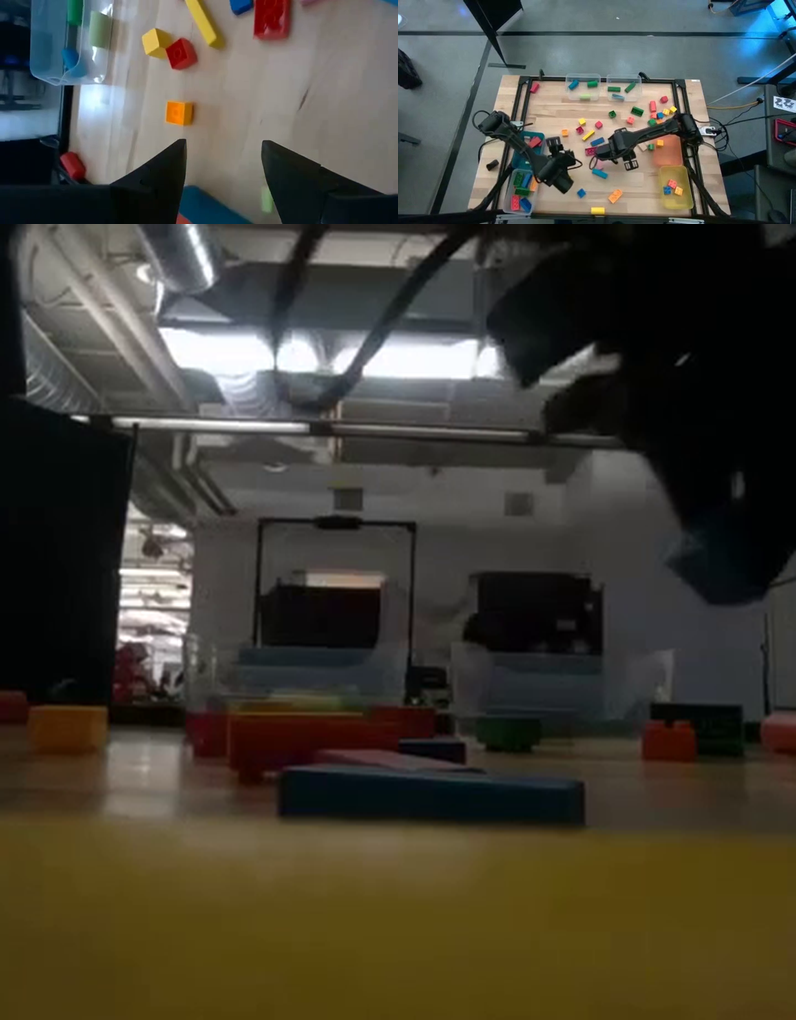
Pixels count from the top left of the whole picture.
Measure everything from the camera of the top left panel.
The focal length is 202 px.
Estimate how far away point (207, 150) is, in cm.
28.2
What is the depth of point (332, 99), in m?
0.200
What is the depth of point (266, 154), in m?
0.095
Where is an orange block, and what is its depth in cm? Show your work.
Position in the image: (179, 112)
Edge pixels: (165, 113), (193, 113)
Apparent size = 193 - 165 = 28 px
Actual size: about 4.0 cm
Depth = focal length * actual size / apparent size = 202 * 4.0 / 28 = 28.9 cm
